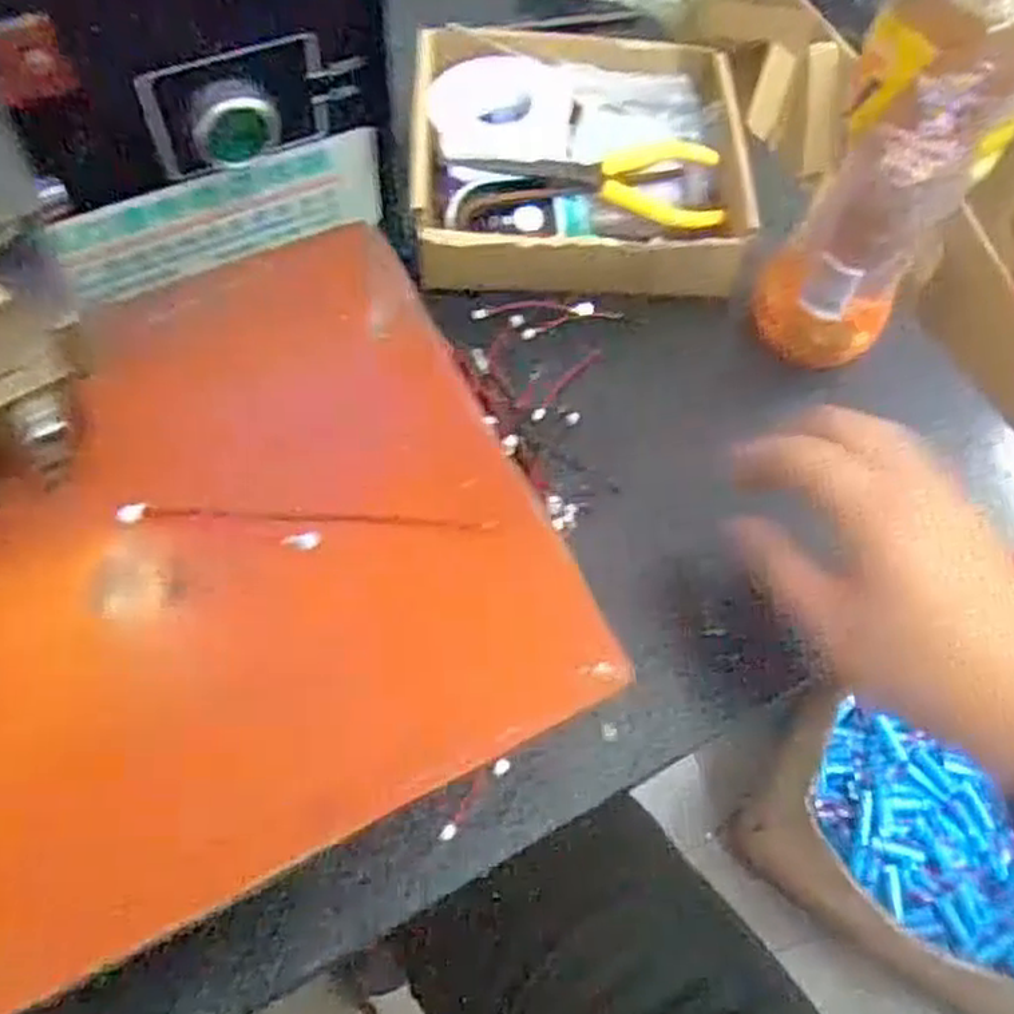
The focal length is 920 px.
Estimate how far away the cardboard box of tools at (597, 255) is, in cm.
48.5
